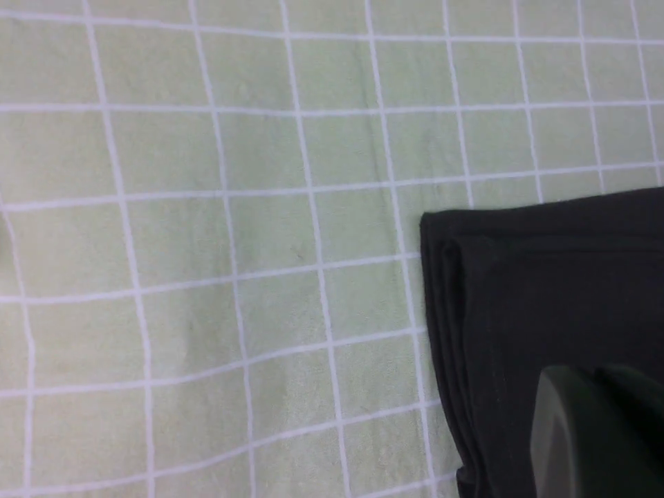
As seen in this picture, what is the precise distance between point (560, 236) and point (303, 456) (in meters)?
0.189

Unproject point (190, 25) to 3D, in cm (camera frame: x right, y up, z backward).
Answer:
(-6.6, 10.4, -29.5)

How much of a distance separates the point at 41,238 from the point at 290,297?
0.373ft

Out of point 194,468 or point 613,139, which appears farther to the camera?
point 613,139

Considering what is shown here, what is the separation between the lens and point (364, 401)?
319 millimetres

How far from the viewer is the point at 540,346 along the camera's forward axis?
1.140ft

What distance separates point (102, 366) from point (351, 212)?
5.54 inches

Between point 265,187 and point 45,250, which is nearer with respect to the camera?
point 45,250

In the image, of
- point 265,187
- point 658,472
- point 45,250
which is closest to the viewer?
point 658,472

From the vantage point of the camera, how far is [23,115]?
0.859ft

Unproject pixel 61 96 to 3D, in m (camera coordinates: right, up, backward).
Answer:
(-0.114, 0.064, -0.268)

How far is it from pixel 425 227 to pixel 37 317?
19.0 centimetres

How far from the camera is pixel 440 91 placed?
35.1cm

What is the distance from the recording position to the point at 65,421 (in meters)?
0.251

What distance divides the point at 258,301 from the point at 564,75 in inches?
9.32

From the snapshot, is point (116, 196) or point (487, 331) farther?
point (487, 331)

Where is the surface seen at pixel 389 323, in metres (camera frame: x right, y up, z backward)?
(0.030, -0.039, -0.328)

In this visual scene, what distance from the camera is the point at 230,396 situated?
289 mm

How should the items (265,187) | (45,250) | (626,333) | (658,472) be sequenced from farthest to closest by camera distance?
(626,333), (265,187), (45,250), (658,472)

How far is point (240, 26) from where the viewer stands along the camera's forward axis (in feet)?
1.005

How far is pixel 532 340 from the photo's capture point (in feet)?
1.135

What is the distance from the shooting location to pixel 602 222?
375mm

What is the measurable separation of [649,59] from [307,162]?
0.253 m
